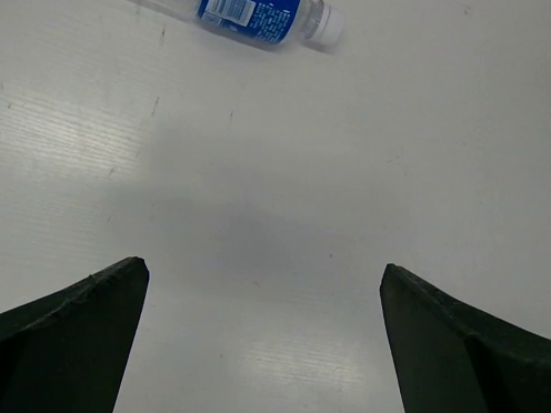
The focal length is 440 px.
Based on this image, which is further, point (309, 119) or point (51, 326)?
point (309, 119)

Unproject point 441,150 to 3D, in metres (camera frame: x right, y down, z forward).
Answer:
(0.169, -0.057, 0.442)

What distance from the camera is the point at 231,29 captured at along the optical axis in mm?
346

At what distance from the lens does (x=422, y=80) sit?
42.8 centimetres

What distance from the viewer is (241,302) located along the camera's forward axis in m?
0.404

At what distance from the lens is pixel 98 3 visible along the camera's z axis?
34.7 cm

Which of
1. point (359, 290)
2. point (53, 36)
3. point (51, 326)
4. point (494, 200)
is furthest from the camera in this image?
point (494, 200)

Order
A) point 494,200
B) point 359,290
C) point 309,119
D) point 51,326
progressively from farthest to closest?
1. point 494,200
2. point 359,290
3. point 309,119
4. point 51,326

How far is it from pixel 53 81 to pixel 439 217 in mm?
376

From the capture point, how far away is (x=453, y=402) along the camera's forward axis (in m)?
0.086

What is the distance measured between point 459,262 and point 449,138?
0.437 ft

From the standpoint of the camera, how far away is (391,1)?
410mm

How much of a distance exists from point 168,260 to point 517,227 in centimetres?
37.6

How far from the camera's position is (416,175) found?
17.25 inches

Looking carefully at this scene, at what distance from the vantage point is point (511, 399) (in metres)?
0.065

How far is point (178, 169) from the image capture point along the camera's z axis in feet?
1.235

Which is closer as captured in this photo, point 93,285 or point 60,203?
point 93,285

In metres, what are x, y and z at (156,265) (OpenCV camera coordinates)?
(-0.104, 0.052, 0.380)

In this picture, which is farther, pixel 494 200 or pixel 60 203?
pixel 494 200

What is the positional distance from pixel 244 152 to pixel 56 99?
157mm

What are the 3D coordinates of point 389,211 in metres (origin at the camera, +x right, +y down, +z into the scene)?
(0.114, 0.005, 0.435)

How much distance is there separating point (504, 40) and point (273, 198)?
11.49 inches

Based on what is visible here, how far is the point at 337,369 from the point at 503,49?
14.60 inches
